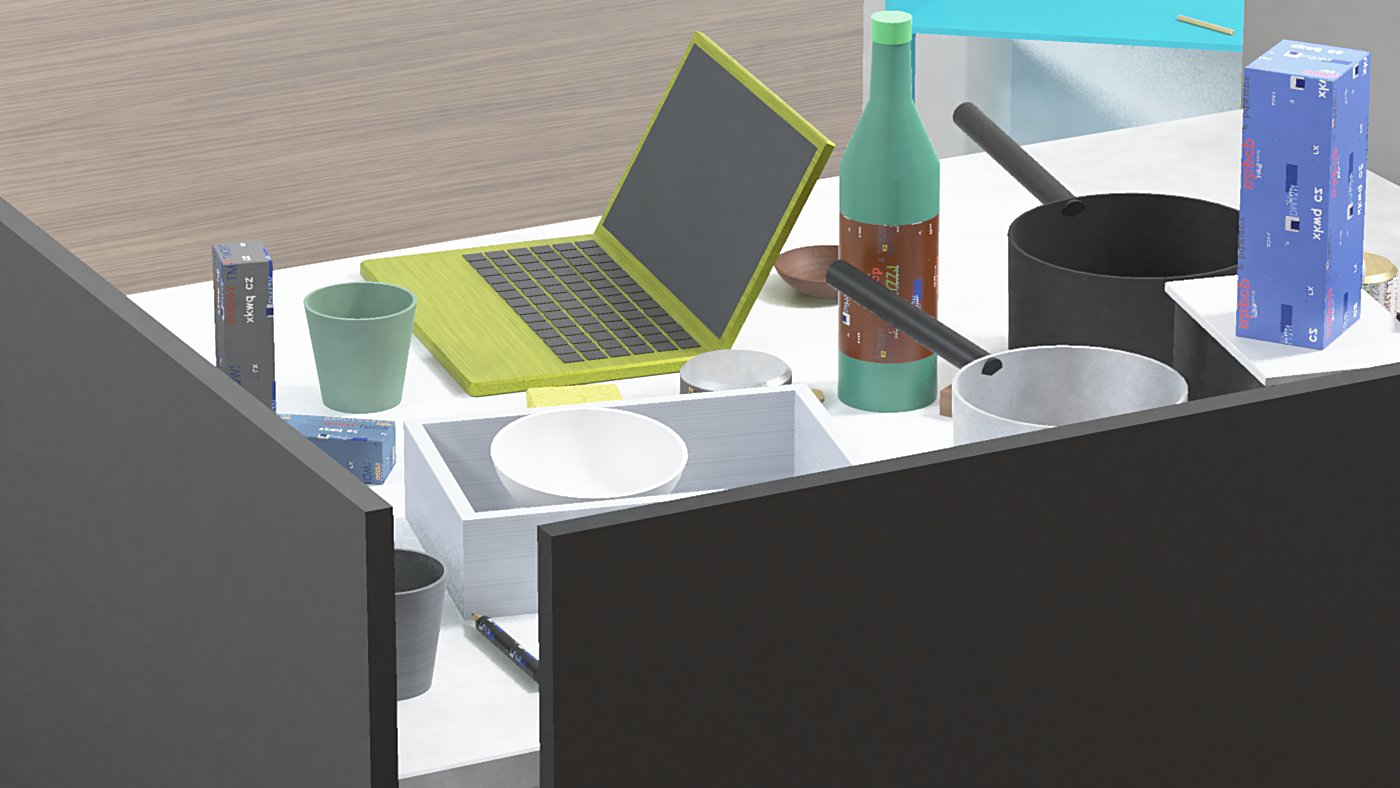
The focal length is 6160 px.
Q: Compute the depth of the spot at pixel (127, 559) in camera coordinates.
A: 4.35 meters.
Q: Say the depth of the bottle seen at (889, 232).
A: 4.60 meters.
Q: Find the distance between the cup seen at (360, 343) and the camera.
A: 4.62 meters.
Q: Tell me the distance between the camera and the laptop seen at (640, 256).
A: 4.92 meters.
Q: Report the depth value at the bowl seen at (587, 457).
A: 4.42 meters.
